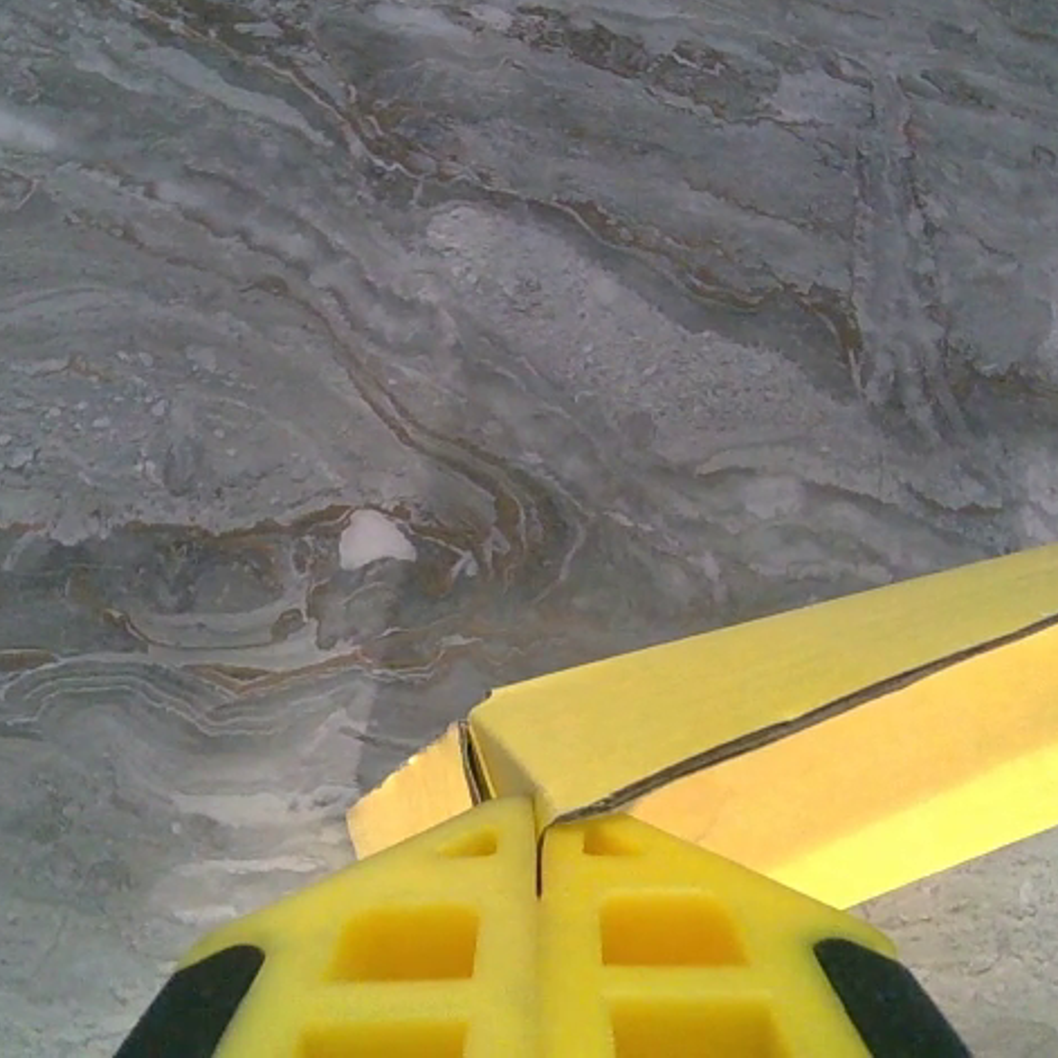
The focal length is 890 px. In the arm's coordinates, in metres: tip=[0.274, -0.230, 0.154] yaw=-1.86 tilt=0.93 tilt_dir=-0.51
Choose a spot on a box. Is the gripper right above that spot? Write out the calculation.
Box: at (868, 699)
Where the gripper would land: (372, 904)
Error right in the picture ≈ 0.041 m
Error up in the picture ≈ 0.019 m
Picture right, in the arm's axes = (cos(yaw), sin(yaw)) = (cos(-1.86), sin(-1.86)) = (-0.285, -0.958)
Picture up, in the arm's axes = (-sin(yaw), cos(yaw)) = (0.958, -0.285)
Move = error right × picture right + error up × picture up = 0.041 × (-0.285, -0.958) + 0.019 × (0.958, -0.285) = (0.007, -0.045) m
Target = tip + move = (0.274, -0.230) + (0.007, -0.045) = (0.281, -0.275) m
Length of the move = √(0.007² + (-0.045)²) = 0.046 m
Lined up (within 0.02 m)? 0.046 ≥ 0.02, so no
